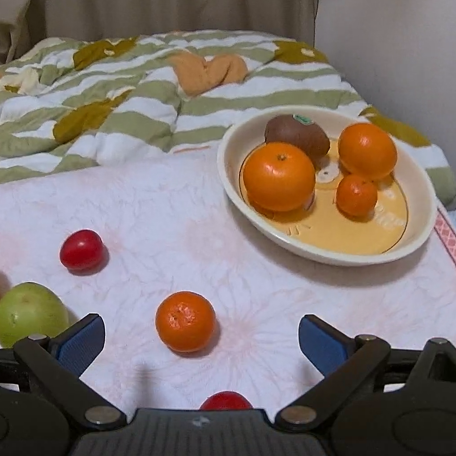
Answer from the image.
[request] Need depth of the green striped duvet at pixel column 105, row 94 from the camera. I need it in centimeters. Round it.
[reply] The camera is 77cm from the green striped duvet at pixel column 105, row 94.
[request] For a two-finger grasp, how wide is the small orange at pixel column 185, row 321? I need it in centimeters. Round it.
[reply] Close to 4cm.
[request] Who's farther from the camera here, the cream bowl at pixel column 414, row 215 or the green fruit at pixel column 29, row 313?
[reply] the cream bowl
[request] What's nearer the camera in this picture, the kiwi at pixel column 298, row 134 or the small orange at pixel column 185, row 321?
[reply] It looks like the small orange is nearer.
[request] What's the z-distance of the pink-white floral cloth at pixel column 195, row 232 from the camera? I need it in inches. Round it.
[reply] The pink-white floral cloth at pixel column 195, row 232 sits about 11in away.
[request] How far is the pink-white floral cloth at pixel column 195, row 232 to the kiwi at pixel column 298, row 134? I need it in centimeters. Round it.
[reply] About 13cm, straight-line.
